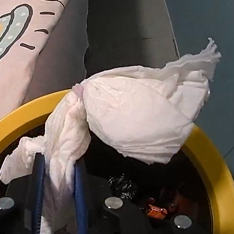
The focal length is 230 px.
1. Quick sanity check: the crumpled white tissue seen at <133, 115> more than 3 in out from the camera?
Yes.
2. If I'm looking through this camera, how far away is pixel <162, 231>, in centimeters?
Somewhere near 7.9 cm.
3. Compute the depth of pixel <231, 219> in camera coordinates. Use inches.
5.9 in.
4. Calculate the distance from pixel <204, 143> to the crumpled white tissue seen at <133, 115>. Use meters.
It comes to 0.102 m.
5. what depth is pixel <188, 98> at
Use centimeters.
That's 10.3 cm.
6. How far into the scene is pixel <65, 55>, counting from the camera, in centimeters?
I'd estimate 42.1 cm.
